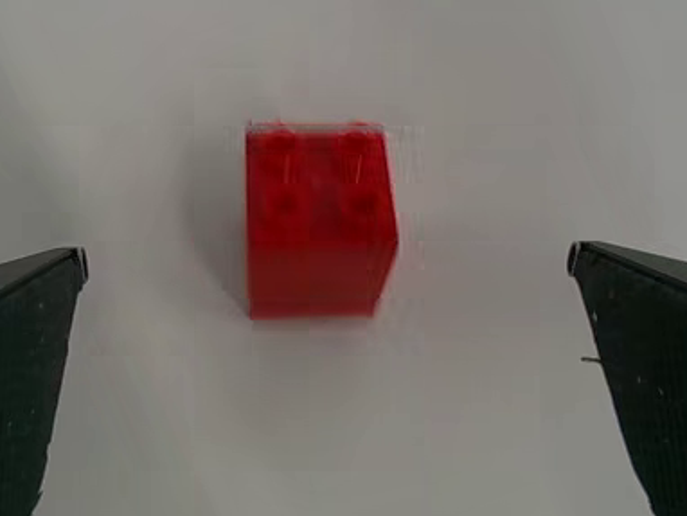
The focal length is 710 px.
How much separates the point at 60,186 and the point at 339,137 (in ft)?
0.28

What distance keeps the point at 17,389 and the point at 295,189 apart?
0.08m

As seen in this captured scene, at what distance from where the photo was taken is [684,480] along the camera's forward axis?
7.9cm

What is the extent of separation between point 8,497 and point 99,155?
5.31 inches

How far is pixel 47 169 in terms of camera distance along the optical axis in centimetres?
19.2

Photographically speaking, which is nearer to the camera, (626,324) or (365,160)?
(626,324)

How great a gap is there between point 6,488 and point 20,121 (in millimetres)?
150

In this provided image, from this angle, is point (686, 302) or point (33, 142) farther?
point (33, 142)

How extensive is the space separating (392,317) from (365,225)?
3.5cm

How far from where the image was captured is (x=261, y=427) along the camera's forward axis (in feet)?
0.53

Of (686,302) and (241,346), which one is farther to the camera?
(241,346)

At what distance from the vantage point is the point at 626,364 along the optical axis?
91mm

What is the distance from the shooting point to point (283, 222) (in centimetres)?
14.8

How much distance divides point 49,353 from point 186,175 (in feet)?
0.36

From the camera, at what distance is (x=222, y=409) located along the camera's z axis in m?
0.16

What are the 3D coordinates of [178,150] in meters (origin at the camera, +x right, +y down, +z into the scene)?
(-0.047, -0.031, 0.198)

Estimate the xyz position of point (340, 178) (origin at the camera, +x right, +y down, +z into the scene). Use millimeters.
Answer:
(-1, -17, 153)

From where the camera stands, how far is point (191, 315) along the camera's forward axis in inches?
6.86

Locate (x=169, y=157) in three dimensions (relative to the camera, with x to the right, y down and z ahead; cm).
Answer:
(-4.9, -2.9, 19.6)

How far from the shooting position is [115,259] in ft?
0.59

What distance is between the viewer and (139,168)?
19.4 centimetres
